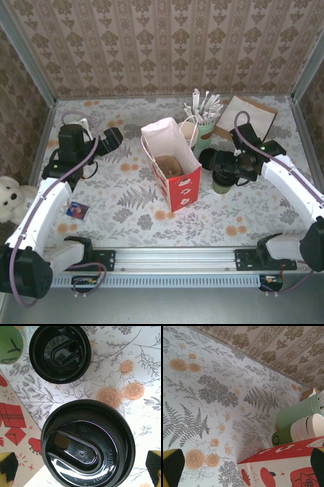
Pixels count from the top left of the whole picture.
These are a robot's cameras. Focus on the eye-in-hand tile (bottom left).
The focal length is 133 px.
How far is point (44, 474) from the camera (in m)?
0.270
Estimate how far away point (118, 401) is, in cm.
21.3
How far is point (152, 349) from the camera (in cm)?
19.1
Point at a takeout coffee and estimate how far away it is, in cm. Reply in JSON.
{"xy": [87, 442], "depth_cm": 11.3}
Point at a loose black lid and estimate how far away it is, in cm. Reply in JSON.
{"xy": [60, 353], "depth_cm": 20.6}
